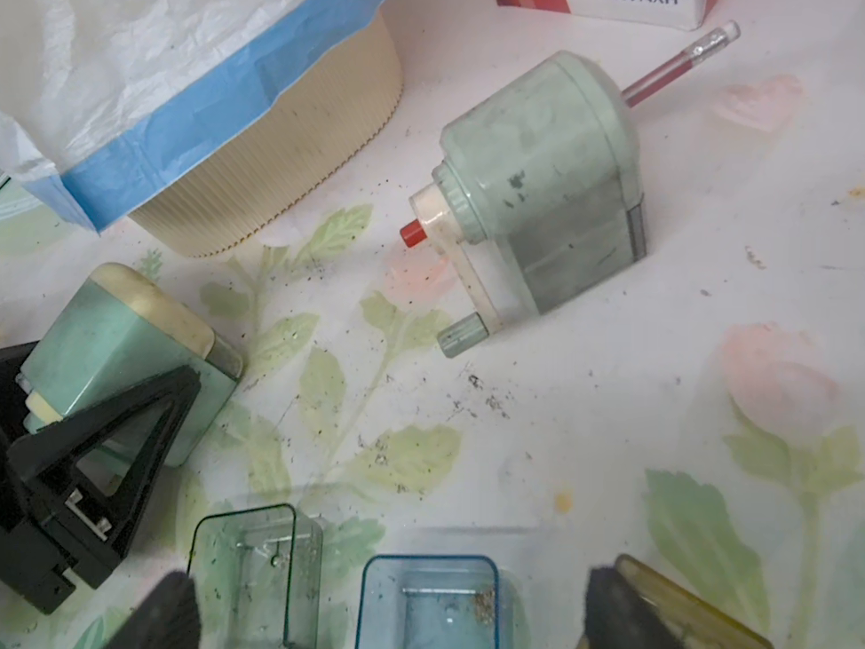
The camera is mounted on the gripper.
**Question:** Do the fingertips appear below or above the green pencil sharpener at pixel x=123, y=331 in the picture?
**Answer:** below

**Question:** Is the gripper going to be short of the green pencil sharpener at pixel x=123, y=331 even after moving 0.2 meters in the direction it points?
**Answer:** no

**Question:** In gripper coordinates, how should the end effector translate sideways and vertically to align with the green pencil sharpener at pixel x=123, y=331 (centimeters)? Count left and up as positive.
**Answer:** (11.5, -5.4)

